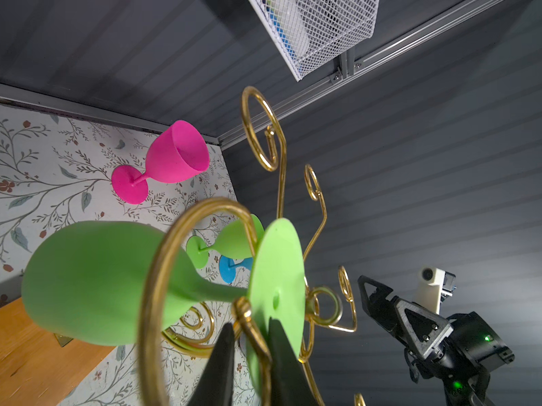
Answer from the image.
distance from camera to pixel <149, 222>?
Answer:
43.4 centimeters
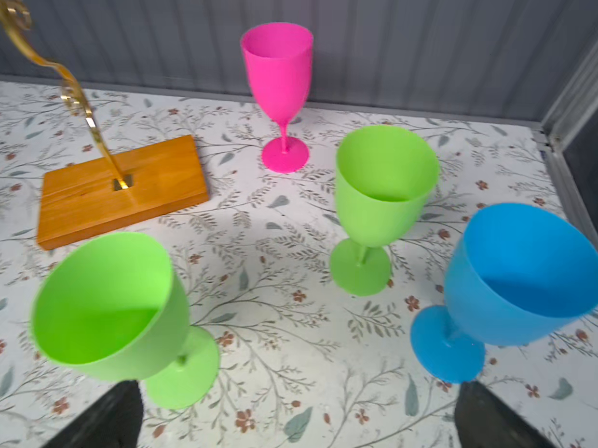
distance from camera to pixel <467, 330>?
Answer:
24.7 centimeters
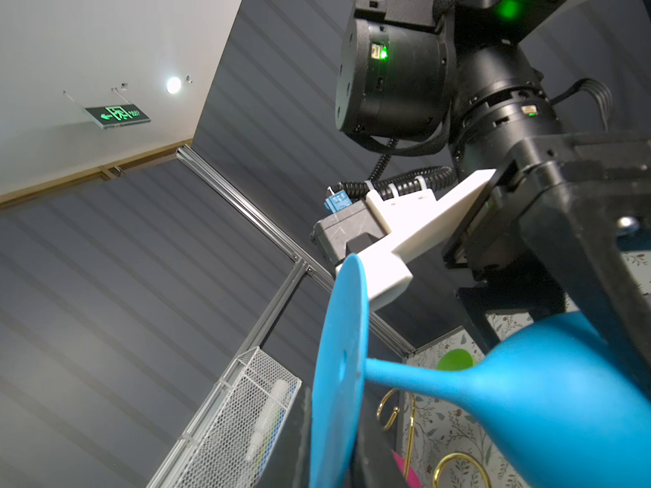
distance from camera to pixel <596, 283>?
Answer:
8.6 centimeters
